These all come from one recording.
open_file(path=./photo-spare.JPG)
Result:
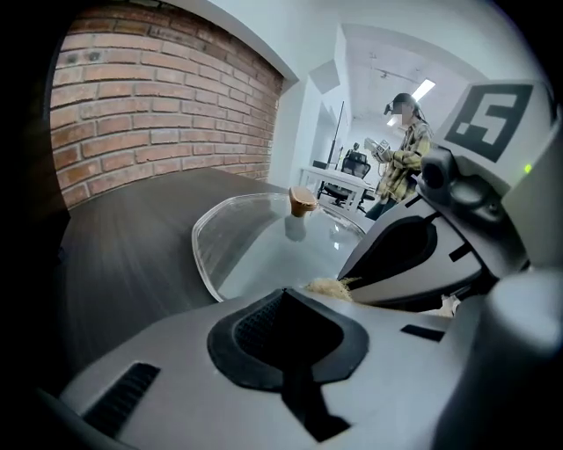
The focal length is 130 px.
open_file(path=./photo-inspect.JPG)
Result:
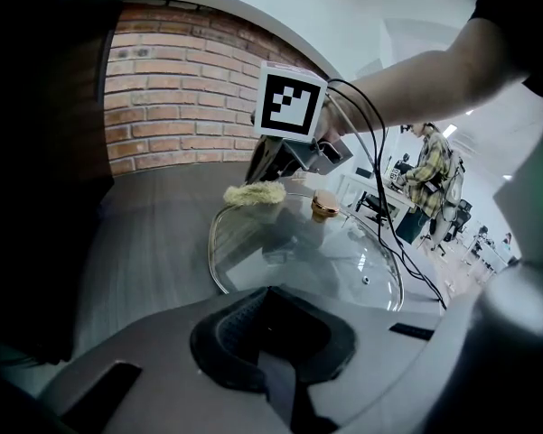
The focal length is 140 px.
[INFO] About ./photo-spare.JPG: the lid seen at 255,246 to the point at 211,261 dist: 6.2 cm
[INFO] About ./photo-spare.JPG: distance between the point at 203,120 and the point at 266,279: 69.3 cm
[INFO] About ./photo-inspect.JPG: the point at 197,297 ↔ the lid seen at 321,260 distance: 15.3 cm
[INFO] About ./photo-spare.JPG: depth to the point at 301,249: 18.9 cm
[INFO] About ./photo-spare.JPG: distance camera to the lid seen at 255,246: 18.2 cm
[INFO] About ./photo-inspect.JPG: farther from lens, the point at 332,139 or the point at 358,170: the point at 358,170
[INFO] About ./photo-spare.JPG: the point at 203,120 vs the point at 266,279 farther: the point at 203,120
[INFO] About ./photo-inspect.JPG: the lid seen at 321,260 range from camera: 17.3 cm
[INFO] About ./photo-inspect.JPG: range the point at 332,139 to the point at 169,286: 26.9 cm
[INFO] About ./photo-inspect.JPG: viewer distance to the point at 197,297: 10.9 cm
